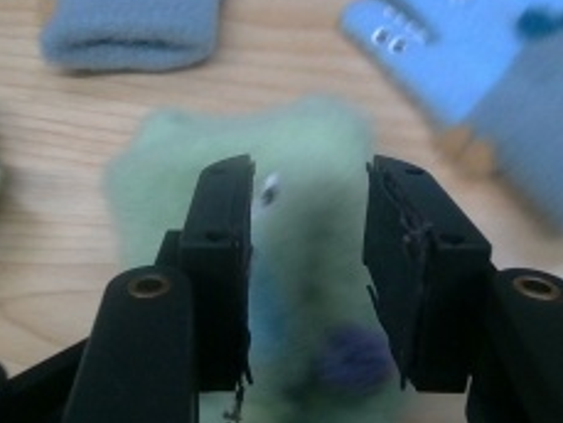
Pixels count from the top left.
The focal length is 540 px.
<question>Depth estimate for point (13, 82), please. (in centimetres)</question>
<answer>Approx. 17.8 cm</answer>
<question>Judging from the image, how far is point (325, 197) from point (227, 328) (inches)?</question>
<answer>Approx. 1.9 in</answer>
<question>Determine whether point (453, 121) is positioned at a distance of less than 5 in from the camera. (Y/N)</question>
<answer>N</answer>
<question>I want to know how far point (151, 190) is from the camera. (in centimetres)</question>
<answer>Approx. 14.4 cm</answer>
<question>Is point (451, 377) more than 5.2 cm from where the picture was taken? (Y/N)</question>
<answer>Y</answer>
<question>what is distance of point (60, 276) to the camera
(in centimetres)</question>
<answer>Approx. 14.5 cm</answer>
